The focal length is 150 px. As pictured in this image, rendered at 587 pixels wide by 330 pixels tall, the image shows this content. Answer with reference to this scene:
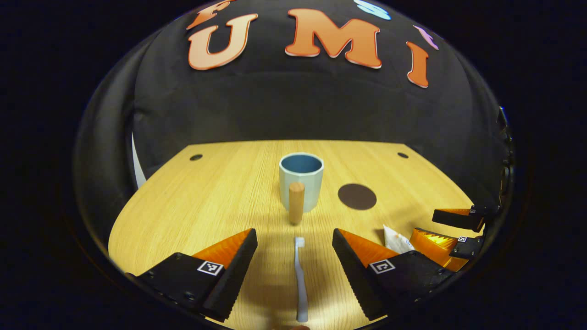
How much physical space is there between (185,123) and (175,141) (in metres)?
0.142

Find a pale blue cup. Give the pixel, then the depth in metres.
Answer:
(301, 178), 0.208 metres

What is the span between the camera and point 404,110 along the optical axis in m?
0.480

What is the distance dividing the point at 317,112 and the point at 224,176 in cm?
43.8

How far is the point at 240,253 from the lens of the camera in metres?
0.091

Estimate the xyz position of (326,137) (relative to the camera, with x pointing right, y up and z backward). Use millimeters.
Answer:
(150, 156, -620)

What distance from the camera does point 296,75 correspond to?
436 mm

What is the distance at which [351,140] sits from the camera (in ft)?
2.073

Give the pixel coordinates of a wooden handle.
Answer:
(296, 203)

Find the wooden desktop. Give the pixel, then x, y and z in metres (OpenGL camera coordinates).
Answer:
(215, 192), at (-0.183, -0.065, -0.312)

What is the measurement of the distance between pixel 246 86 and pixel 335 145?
0.437 metres

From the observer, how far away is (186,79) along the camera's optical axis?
0.391m

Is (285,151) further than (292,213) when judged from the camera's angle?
Yes

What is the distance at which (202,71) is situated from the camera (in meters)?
0.386

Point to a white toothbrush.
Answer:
(299, 280)

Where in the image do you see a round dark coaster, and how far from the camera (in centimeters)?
(357,196), 29.3 centimeters

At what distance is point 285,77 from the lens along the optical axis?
44.1cm

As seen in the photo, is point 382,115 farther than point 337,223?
Yes

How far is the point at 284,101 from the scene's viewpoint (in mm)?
510

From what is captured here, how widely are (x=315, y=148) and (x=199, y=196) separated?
0.411m

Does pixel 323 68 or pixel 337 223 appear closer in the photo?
pixel 337 223

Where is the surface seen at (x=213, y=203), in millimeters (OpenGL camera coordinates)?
(-173, -86, -276)
